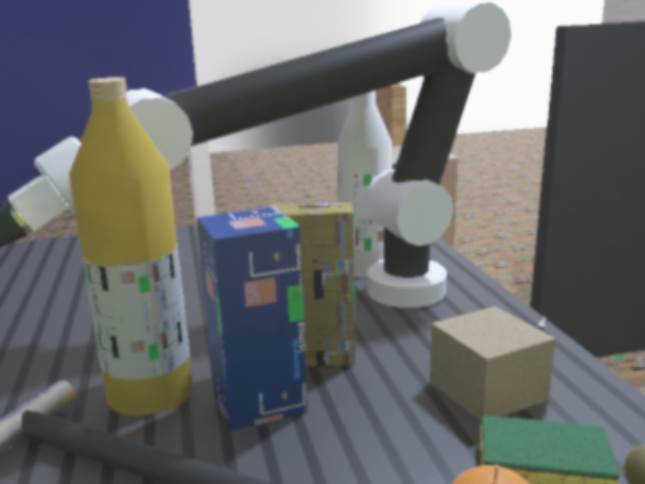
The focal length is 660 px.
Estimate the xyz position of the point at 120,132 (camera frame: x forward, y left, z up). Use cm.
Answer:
(56.3, 17.3, 9.4)

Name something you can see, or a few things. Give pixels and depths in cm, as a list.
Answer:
- sponge [552, 456]: 51.8 cm
- box [326, 280]: 67.8 cm
- bottle [130, 257]: 57.8 cm

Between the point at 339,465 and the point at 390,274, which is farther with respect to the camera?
the point at 390,274

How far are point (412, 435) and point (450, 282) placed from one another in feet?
1.20

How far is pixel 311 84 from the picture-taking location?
2.411 ft

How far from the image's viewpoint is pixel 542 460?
1.689 ft

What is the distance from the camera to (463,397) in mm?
626

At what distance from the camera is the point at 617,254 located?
1.83 meters

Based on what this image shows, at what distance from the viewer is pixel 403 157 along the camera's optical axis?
822mm

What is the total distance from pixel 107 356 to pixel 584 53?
1.42 metres

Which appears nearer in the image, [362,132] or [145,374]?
[145,374]

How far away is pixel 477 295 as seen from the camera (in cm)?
87.7

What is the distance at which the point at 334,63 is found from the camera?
2.433 ft

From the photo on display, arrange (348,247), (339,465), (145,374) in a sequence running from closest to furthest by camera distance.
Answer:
(339,465) < (145,374) < (348,247)

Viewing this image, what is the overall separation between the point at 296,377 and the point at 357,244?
353 millimetres

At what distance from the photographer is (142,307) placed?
59.5 cm

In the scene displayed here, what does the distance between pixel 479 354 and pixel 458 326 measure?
5.6cm

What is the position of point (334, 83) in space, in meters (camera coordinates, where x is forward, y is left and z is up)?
(0.743, -0.013, 0.177)
